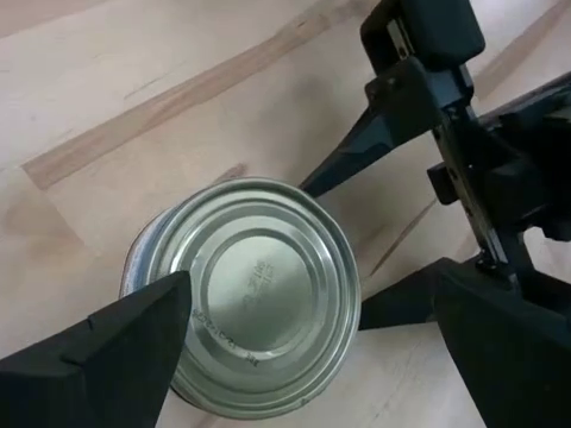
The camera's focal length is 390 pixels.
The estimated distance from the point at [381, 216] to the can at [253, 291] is 11.6cm.
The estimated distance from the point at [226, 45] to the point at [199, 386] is 15.3cm.
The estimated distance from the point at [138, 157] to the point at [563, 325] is 14.9cm.
